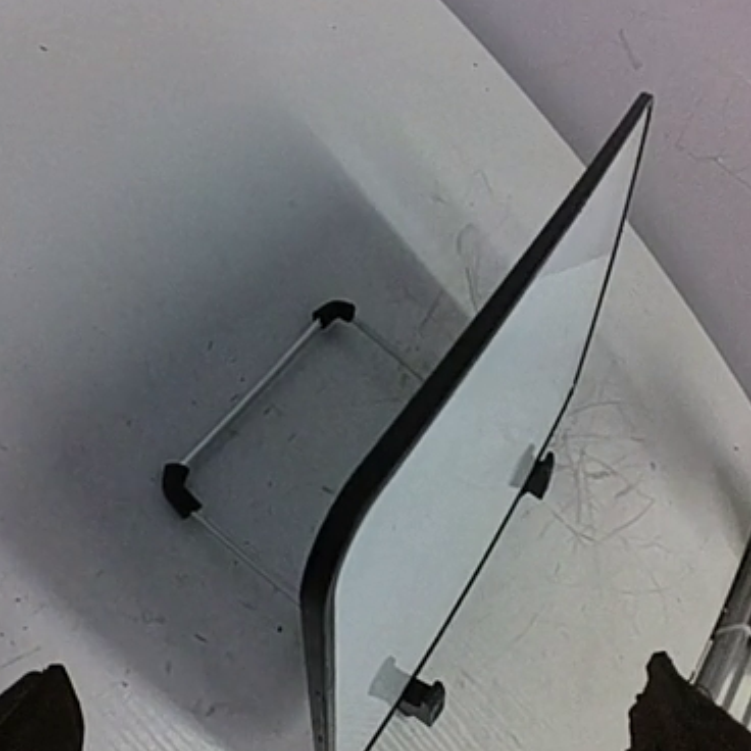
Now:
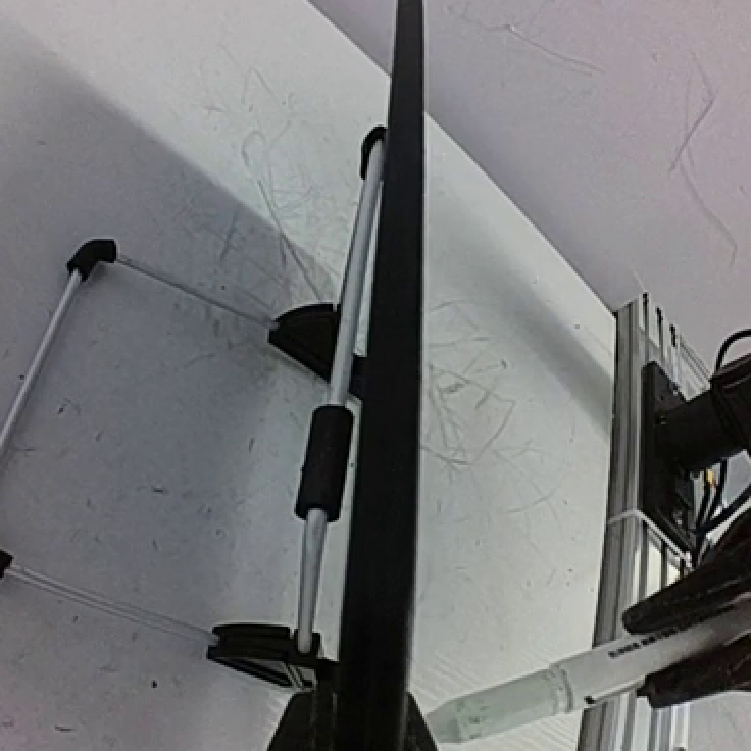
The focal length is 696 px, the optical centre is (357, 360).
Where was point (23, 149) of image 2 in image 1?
[275, 208]
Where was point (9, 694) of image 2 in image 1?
[168, 599]
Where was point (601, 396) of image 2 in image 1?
[742, 516]
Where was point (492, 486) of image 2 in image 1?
[612, 566]
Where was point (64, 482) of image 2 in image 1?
[255, 463]
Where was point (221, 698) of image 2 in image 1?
hidden
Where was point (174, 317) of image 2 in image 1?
[371, 363]
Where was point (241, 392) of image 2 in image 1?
hidden
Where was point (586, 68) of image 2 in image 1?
out of view
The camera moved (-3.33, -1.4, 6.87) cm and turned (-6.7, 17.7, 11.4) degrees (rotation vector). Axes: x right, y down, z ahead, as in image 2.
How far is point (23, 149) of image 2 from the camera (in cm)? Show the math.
In image 1: (275, 208)
Lens distortion: too large to triangulate
Depth ≈ 29.9 cm
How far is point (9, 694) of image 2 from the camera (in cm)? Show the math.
In image 1: (168, 599)
Lens distortion: too large to triangulate
Depth ≈ 18.9 cm
